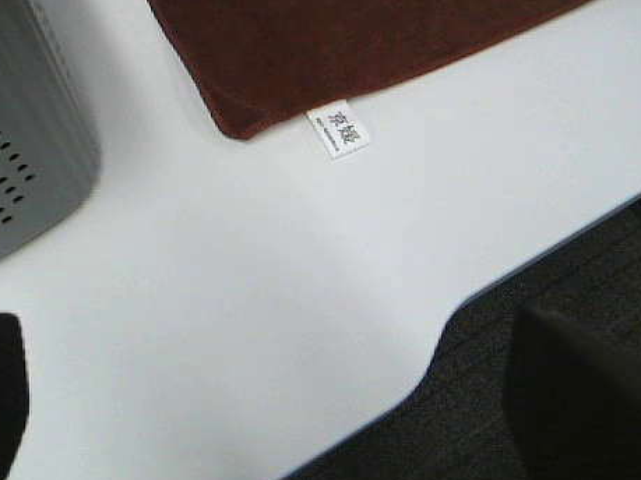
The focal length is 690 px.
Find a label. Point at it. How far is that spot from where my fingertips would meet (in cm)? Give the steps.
Where the fingertips would meet: at (265, 359), depth ≈ 12.1 cm
Label: at (338, 126), depth ≈ 39.9 cm
Forward = object depth − fingertip depth = 39.9 − 12.1 = 27.8 cm
Right of the fingertips ≈ 4.2 cm
Down from the fingertips ≈ -6.2 cm
Total distance = √(forward² + right² + down²) = √(27.8² + 4.2² + (-6.2)²) = 28.8 cm
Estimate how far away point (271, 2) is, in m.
0.448
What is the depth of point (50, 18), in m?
0.453
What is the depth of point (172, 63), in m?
0.430
